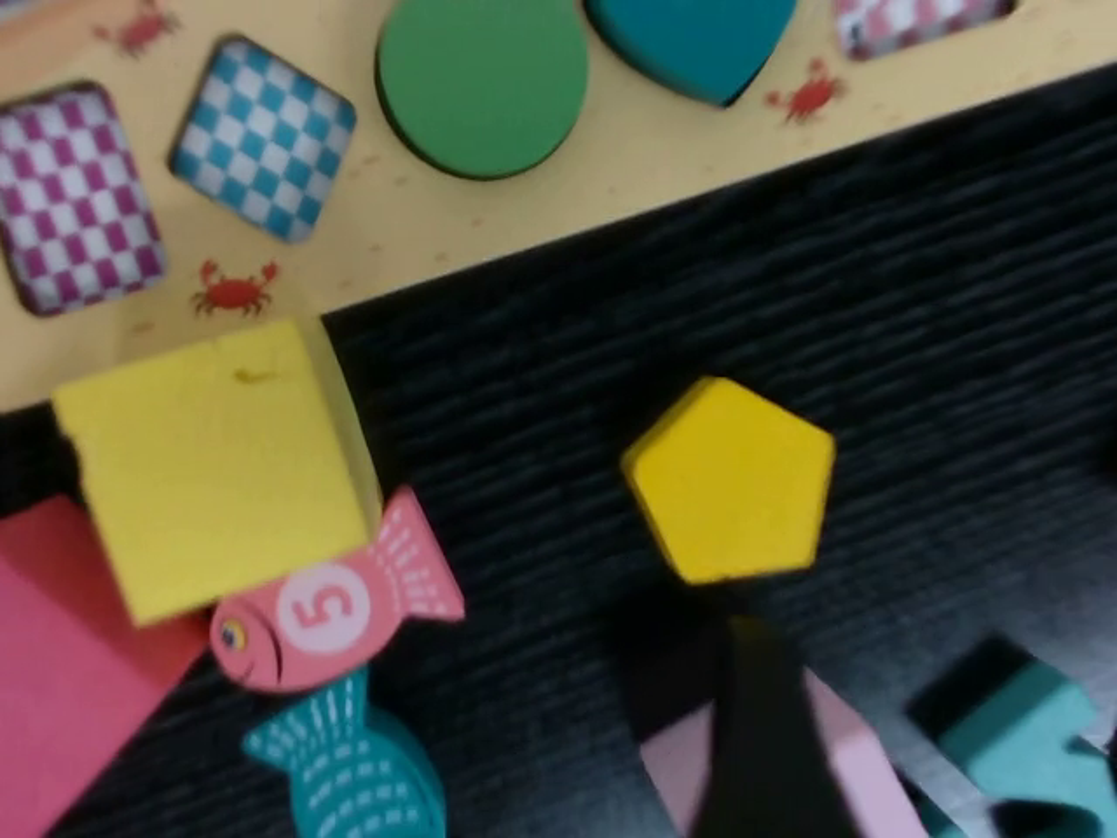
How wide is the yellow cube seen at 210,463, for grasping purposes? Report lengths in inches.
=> Something like 1.6 inches.
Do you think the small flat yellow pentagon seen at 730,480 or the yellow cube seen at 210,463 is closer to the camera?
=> The yellow cube is closer.
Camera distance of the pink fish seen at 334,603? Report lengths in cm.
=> 17.4 centimetres from the camera.
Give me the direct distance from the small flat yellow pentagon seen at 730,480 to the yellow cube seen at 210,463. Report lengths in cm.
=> Roughly 8.3 centimetres.
